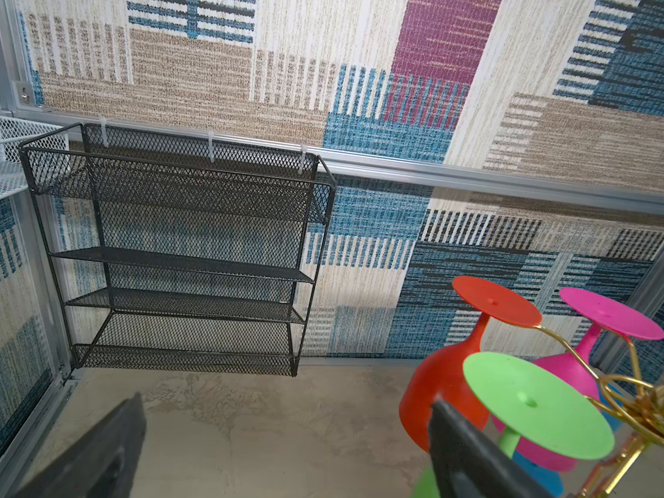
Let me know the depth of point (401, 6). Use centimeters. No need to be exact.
Point (401, 6) sits about 42 centimeters away.

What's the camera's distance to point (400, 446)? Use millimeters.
Close to 506 millimeters.

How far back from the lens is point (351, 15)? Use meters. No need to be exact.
Point (351, 15) sits about 0.41 meters away.

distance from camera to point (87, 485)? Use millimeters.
57 millimeters from the camera.

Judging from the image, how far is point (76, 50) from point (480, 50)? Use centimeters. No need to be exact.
~56 centimeters

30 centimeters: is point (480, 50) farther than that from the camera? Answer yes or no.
Yes

